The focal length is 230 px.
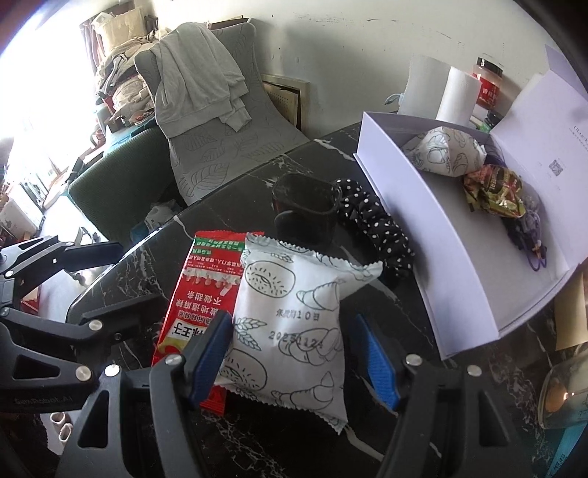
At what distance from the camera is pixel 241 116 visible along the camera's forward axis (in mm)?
678

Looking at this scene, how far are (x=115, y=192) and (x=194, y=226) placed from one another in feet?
2.569

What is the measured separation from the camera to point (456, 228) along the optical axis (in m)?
0.177

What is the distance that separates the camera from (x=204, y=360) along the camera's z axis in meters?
0.076

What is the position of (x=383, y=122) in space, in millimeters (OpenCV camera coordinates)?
(96, -139, 196)

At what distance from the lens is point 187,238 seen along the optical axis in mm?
186

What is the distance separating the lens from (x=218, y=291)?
0.485 feet

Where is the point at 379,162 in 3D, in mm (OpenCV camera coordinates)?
(80, -85, 186)

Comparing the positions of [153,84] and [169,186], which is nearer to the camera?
[153,84]

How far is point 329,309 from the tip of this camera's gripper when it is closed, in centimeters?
3.4

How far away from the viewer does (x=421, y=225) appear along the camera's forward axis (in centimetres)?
14.1

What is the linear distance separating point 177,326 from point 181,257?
6.4 cm

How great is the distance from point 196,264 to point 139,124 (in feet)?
5.547

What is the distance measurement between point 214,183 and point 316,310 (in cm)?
63.1

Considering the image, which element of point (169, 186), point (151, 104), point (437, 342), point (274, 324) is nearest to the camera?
point (274, 324)

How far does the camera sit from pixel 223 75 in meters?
0.560

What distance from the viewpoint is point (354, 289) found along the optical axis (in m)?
0.112

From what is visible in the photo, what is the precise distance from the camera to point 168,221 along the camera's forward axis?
0.658ft

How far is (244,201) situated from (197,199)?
0.486 metres

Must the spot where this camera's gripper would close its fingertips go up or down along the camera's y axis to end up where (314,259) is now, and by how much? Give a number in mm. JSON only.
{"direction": "up", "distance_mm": 34}

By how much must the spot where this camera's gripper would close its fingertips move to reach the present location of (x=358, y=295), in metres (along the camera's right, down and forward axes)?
(0.046, -0.008, 0.025)

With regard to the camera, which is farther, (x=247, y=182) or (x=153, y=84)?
(x=153, y=84)

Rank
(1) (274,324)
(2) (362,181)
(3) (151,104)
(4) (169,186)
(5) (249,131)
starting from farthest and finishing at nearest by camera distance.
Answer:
(3) (151,104) → (4) (169,186) → (5) (249,131) → (2) (362,181) → (1) (274,324)

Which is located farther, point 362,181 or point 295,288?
point 362,181

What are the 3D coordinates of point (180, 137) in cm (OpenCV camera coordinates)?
(-36.8, -38.7, 60.7)

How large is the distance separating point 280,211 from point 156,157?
32.58 inches

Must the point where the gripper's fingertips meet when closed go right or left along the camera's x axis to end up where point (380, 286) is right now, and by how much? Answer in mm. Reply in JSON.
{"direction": "right", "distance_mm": 64}
